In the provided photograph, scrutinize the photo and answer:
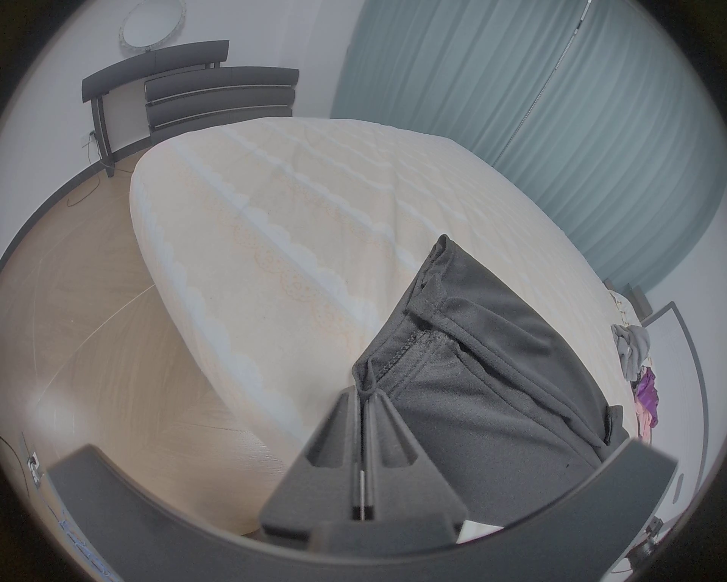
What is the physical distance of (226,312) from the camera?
4.09 inches

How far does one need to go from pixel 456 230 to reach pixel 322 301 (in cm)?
20.0

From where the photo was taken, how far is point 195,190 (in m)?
0.141

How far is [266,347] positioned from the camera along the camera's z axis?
0.101m

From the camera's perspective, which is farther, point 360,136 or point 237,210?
point 360,136

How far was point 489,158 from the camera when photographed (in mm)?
1090

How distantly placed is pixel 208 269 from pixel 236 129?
11.04 inches

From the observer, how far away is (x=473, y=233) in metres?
0.246

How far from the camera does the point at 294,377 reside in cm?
9.7

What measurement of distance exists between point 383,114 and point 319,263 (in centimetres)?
198.4

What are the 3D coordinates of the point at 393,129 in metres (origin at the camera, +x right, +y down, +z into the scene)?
(0.100, -0.524, 0.522)

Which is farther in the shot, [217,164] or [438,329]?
[217,164]

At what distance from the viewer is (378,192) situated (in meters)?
0.220

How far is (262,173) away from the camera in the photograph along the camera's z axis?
17.8 centimetres

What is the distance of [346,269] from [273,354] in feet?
0.248

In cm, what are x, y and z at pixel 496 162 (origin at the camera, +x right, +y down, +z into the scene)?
(96.0, -92.2, 107.3)

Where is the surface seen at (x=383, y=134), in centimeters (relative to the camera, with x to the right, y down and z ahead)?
(5.4, -41.0, 42.7)

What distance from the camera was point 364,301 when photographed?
13.2cm

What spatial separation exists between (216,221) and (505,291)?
0.269 meters

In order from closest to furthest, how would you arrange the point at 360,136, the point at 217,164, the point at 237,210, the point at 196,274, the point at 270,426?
the point at 270,426 < the point at 196,274 < the point at 237,210 < the point at 217,164 < the point at 360,136

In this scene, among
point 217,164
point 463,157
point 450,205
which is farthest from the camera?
point 463,157

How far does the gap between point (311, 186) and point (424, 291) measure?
0.155 meters

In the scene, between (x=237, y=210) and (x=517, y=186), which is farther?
(x=517, y=186)
